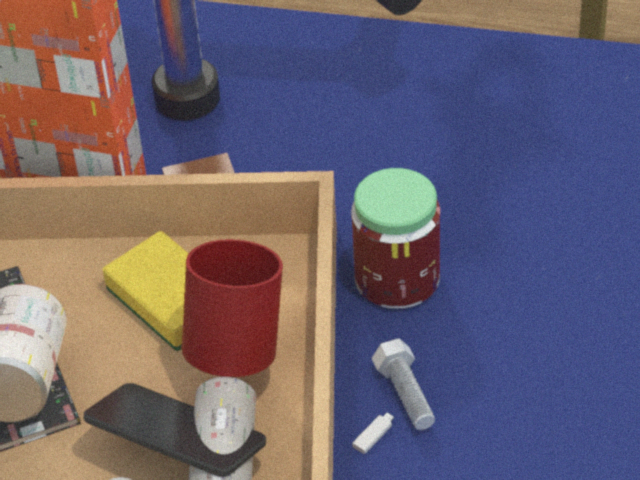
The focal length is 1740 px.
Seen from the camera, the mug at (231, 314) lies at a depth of 149 centimetres.
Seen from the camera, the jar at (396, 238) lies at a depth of 156 centimetres.
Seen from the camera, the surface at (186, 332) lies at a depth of 152 centimetres.
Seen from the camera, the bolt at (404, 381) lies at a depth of 154 centimetres.
